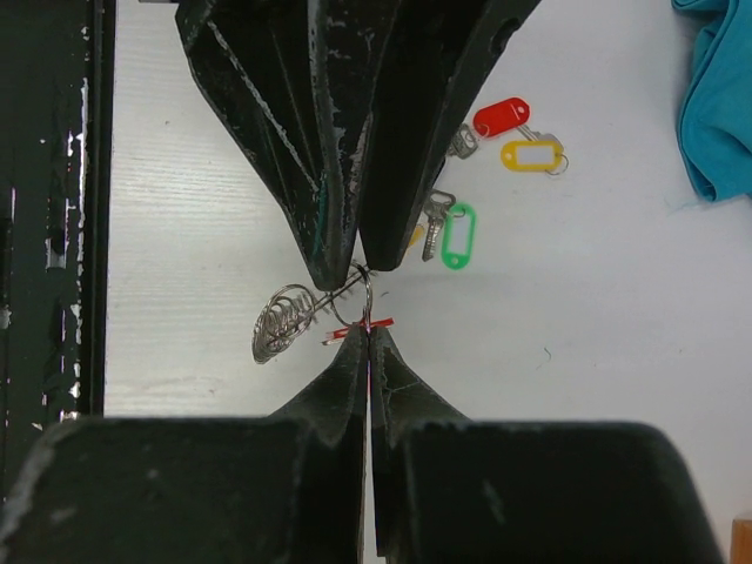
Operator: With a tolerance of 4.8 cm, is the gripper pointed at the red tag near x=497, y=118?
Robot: Nope.
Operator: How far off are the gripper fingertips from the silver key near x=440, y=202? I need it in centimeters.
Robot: 20.3 cm.
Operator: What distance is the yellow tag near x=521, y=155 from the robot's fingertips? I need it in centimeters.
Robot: 25.3 cm.
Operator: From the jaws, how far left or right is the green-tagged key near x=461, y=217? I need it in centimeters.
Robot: 6.4 cm right.
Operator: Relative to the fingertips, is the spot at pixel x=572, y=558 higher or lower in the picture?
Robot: Lower.
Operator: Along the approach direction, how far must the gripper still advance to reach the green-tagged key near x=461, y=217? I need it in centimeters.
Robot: 16.6 cm.
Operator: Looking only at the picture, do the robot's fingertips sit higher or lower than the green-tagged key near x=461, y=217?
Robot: Lower.
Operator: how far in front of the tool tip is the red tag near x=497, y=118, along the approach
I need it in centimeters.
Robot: 23.0 cm.
